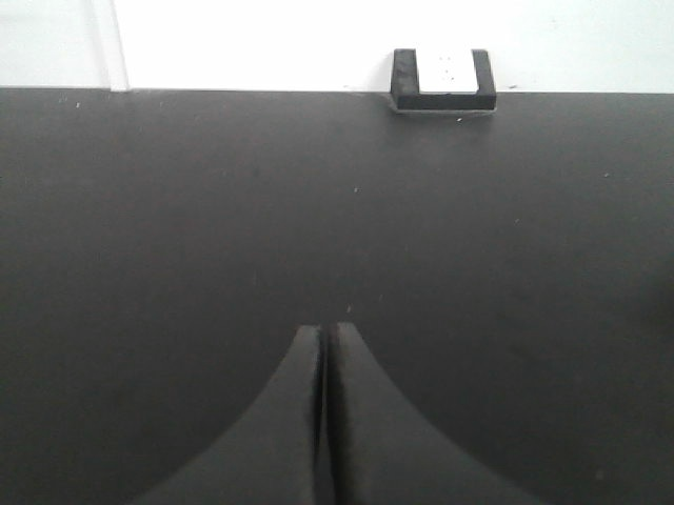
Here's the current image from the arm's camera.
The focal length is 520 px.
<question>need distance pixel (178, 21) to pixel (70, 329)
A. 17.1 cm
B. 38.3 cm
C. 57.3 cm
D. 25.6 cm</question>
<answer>C</answer>
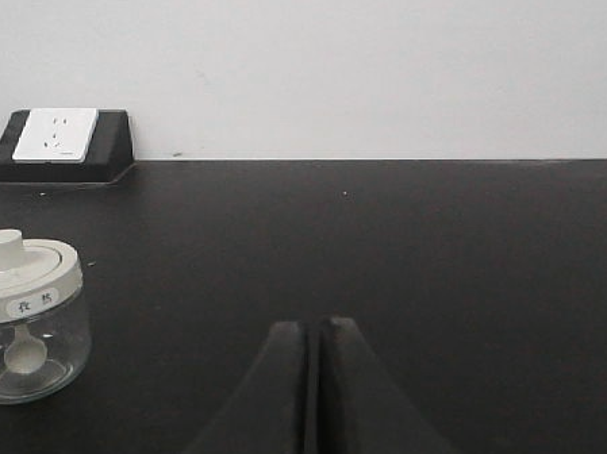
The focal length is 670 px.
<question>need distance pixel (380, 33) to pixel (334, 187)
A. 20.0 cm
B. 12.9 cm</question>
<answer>A</answer>
